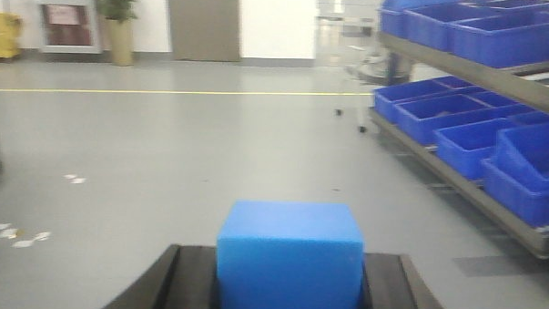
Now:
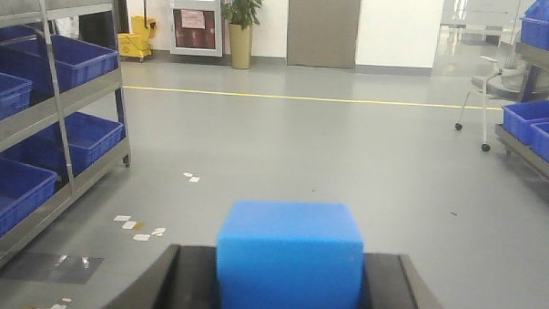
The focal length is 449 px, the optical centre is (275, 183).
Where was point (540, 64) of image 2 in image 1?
[397, 51]
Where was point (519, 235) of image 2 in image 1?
[391, 202]
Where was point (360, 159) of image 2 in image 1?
[250, 148]
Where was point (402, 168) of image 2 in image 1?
[290, 152]
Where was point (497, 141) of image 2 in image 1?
[371, 123]
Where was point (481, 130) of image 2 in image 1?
[357, 114]
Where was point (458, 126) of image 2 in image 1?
[337, 111]
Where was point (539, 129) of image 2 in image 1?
[401, 108]
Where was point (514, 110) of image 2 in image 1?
[382, 93]
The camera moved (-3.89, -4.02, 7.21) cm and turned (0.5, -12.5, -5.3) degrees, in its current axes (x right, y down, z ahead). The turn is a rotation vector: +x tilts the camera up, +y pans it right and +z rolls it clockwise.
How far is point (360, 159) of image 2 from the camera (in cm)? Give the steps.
Match in image 1: (250, 148)
Lens distortion: small
Corrected for the turn = (250, 148) rotated by (-0.5, 12.5, 5.3) degrees = (352, 154)
Parallax in x = 352 - 360 = -8 px, too small to triangulate
Depth by eye: about 280.0 cm
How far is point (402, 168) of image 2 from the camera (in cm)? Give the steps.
Match in image 1: (290, 152)
Lens distortion: small
Corrected for the turn = (290, 152) rotated by (-0.5, 12.5, 5.3) degrees = (393, 161)
Parallax in x = 393 - 402 = -9 px, too small to triangulate
Depth by eye: about 271.4 cm
